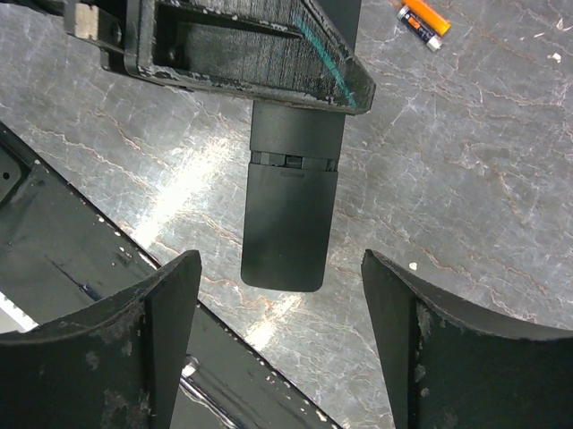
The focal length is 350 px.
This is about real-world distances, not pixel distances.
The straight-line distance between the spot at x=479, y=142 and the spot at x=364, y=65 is 11 centimetres.
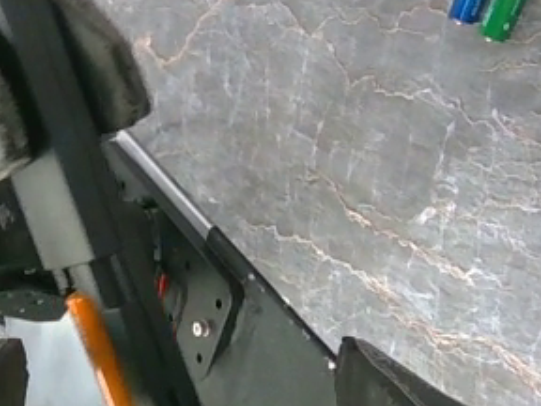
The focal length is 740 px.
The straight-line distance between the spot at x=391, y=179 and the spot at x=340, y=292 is 6 centimetres.
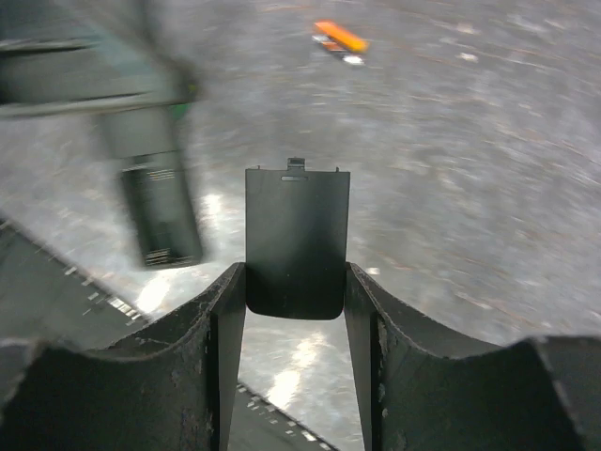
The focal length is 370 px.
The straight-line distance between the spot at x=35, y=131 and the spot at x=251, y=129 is 20 centimetres.
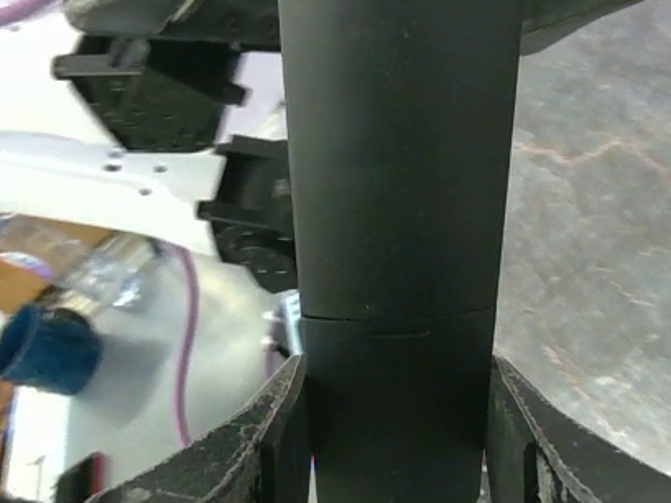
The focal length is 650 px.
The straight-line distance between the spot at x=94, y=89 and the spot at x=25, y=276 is 70 centimetres.
